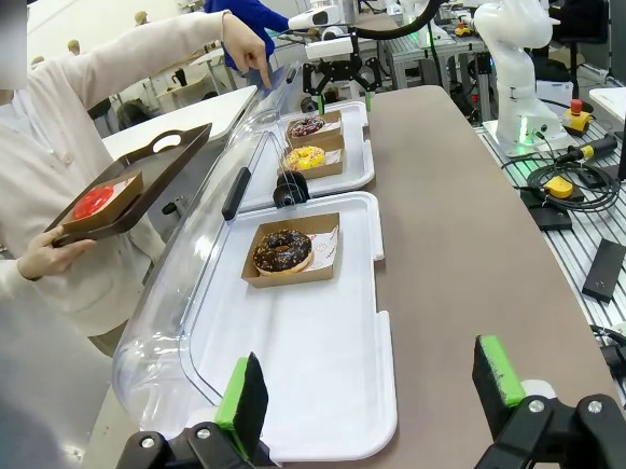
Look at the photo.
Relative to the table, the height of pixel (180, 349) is 17 centimeters.
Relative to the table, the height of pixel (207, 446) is 30 centimeters.
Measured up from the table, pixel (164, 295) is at 17 centimeters.
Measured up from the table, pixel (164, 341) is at 17 centimeters.
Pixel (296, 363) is 0 centimeters above the table.
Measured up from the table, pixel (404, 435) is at 0 centimeters.
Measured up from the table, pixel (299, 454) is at 2 centimeters.
